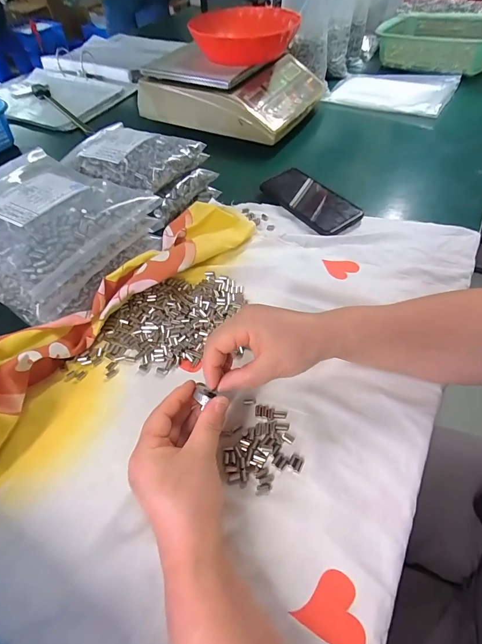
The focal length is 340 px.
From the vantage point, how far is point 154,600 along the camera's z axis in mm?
240

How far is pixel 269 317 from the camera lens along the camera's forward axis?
11.14 inches

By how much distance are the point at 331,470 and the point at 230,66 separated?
2.356 feet

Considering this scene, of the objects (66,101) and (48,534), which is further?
(66,101)

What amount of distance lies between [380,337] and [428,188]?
0.407 meters

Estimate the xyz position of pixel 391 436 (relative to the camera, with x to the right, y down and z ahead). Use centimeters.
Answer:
(13.7, 10.5, 31.2)

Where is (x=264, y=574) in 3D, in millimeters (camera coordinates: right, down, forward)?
(17, 189, 253)

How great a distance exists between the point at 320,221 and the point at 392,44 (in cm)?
67.1

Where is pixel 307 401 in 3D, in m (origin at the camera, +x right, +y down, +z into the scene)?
(0.065, 0.079, 0.336)

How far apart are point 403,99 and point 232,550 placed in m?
0.882

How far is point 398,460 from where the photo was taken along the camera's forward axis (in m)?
0.300

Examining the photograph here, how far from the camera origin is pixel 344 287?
0.428 metres

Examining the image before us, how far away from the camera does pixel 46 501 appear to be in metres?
0.287

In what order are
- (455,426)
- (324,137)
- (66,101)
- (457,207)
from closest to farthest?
(455,426), (457,207), (324,137), (66,101)

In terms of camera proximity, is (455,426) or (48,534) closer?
(48,534)

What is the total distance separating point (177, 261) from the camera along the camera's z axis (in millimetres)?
418

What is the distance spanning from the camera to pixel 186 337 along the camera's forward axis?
38.4cm

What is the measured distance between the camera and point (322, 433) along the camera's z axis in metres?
0.317

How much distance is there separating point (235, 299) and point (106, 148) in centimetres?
27.7

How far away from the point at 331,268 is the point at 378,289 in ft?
0.216

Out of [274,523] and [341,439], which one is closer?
[274,523]

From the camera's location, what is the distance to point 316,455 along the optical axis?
0.305 m

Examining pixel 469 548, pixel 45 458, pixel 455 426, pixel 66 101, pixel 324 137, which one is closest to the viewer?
pixel 45 458
